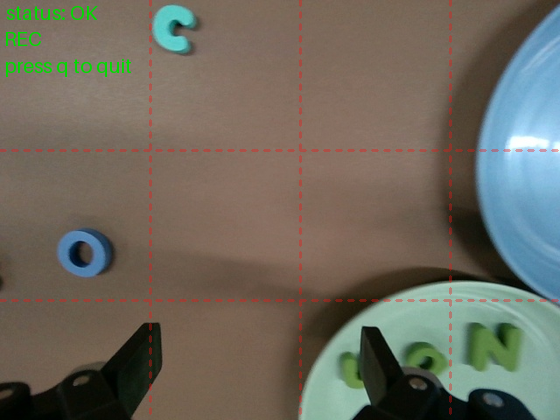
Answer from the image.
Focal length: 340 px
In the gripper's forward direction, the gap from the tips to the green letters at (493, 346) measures 53 millimeters.
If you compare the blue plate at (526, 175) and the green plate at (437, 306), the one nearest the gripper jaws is the green plate.
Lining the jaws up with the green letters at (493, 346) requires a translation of 148 millimeters right and 29 millimeters down.
